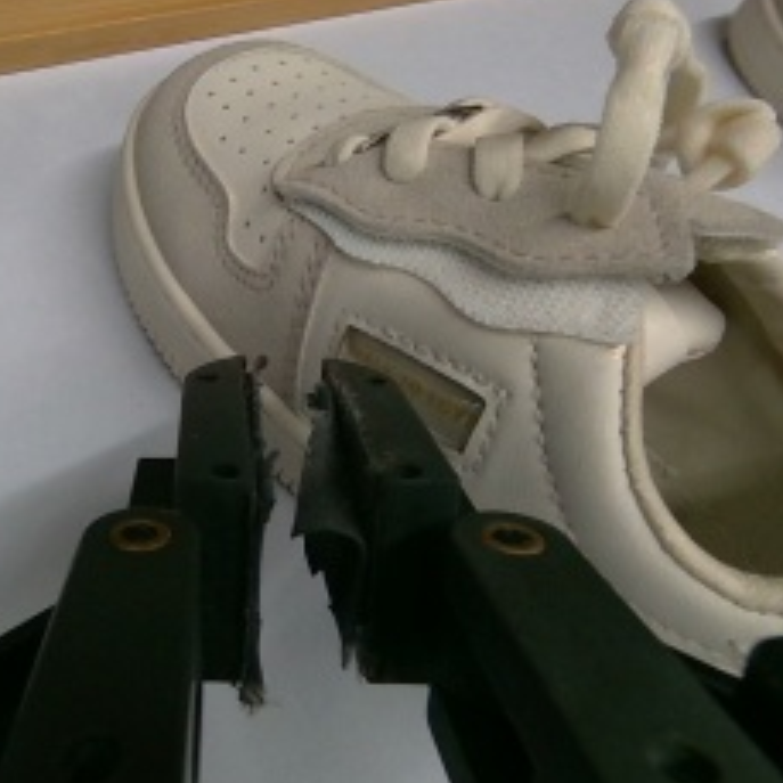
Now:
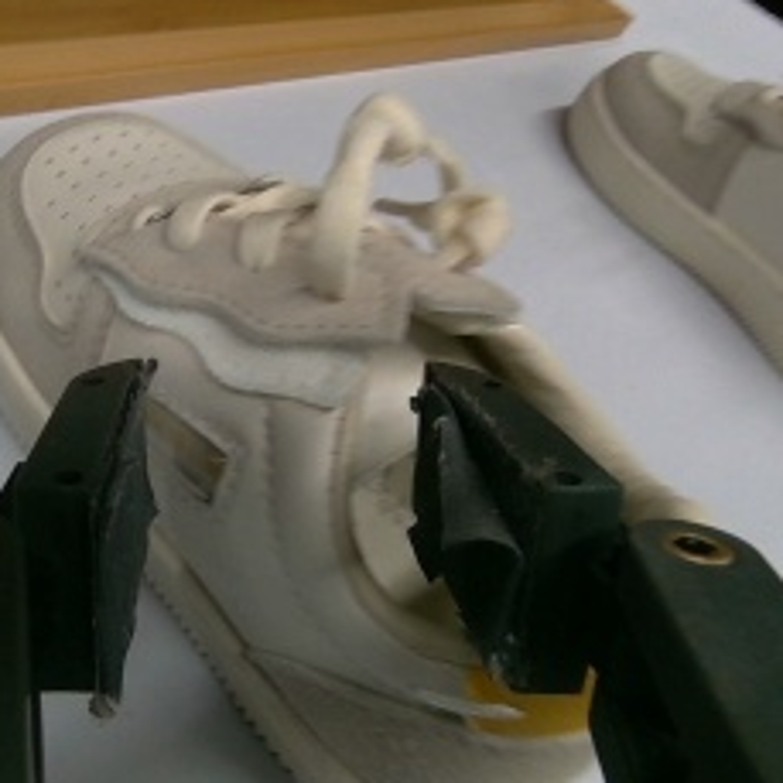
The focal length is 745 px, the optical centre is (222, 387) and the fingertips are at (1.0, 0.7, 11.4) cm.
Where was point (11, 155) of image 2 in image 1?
[162, 90]
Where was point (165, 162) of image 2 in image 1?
[333, 91]
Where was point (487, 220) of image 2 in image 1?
[752, 134]
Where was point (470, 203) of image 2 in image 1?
[728, 116]
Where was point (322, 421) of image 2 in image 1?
[605, 358]
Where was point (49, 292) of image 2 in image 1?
[237, 233]
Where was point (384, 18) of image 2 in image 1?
out of view
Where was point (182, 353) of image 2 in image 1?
[419, 292]
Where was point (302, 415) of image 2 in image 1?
[579, 353]
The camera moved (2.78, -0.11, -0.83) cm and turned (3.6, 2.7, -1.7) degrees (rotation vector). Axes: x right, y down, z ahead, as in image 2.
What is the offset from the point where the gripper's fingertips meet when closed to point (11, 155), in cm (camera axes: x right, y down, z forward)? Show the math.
Match in image 1: (162, 90)
Lens distortion: small
Without the rotation = (162, 90) rotated by (-3.6, -2.7, 1.7) degrees = (136, 140)
Parallax in x = 136 - 11 = 125 px
Pixels from centre = 136 - 222 = -86 px
Depth = (focal length · move right - pixels from centre · move ahead) / parallax = (745 · 2.78 - (-86) · (-0.83)) / 125 = (2071.1 - 71.38) / 125 = 1999.72 / 125 = 16.0 cm
Right of the camera = (x - centre x) · depth / focal length = (11 - 222) · 16.0 / 745 = -4.5 cm
Down from the camera = (y - centre y) · depth / focal length = (155 - 387) · 16.0 / 745 = -5.0 cm
From the fingertips = (right, down, depth) - fingertips = (-4.5, -5.0, 16.0) - (1.0, 0.7, 11.4) = (-5.5, -5.7, 4.6) cm
Between the fingers? no
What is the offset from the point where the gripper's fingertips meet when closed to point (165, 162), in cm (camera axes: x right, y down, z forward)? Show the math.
Match in image 1: (333, 91)
Lens distortion: small
Without the rotation = (333, 91) rotated by (-3.6, -2.7, 1.7) degrees = (303, 148)
Parallax in x = 303 - 165 = 138 px
Pixels from centre = 303 - 222 = 81 px
Depth = (focal length · move right - pixels from centre · move ahead) / parallax = (745 · 2.78 - 81 · (-0.83)) / 138 = (2071.1 - (-67.23)) / 138 = 2138.33 / 138 = 15.5 cm
Right of the camera = (x - centre x) · depth / focal length = (165 - 222) · 15.5 / 745 = -1.2 cm
Down from the camera = (y - centre y) · depth / focal length = (162 - 387) · 15.5 / 745 = -4.7 cm
From the fingertips = (right, down, depth) - fingertips = (-1.2, -4.7, 15.5) - (1.0, 0.7, 11.4) = (-2.2, -5.4, 4.1) cm
Between the fingers? no
